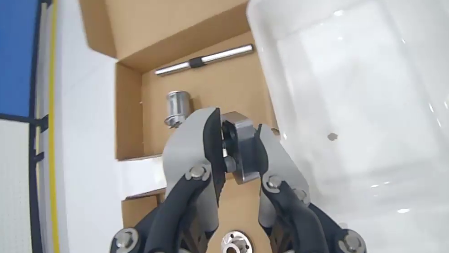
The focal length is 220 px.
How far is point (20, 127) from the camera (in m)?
1.256
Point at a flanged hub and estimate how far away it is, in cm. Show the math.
Position in the image: (235, 248)
Opposite edges: (221, 249), (252, 249)
Apparent size = 252 - 221 = 31 px
Physical size ≈ 5.0 cm
Distance from the camera = focal length * physical size / apparent size = 220 * 5.0 / 31 = 35.5 cm
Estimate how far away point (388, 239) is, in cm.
25.7
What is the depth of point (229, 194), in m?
0.356
